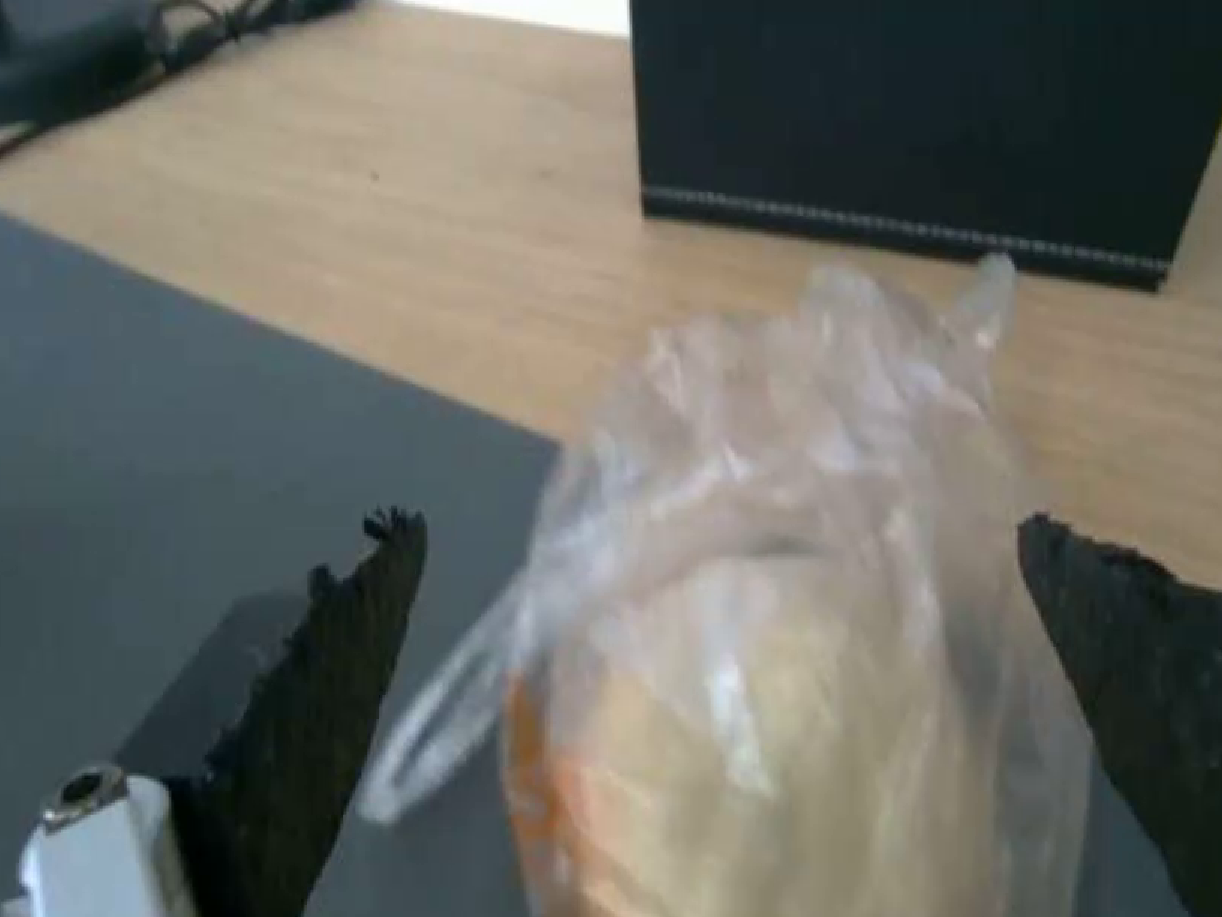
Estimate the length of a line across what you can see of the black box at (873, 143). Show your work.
True size ≈ 20.0 cm
Opposite edges: (640, 143), (1212, 143)
Size in pixels = 1212 - 640 = 572 px
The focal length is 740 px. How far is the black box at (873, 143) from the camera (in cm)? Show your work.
Depth = focal length * true size / size in pixels = 740 * 20.0 / 572 = 25.9 cm
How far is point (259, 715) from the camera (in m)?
0.08
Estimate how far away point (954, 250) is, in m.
0.28
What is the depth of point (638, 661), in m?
0.12
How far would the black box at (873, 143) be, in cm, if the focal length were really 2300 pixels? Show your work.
Depth = focal length * true size / size in pixels = 2300 * 20.0 / 572 = 80.4 cm
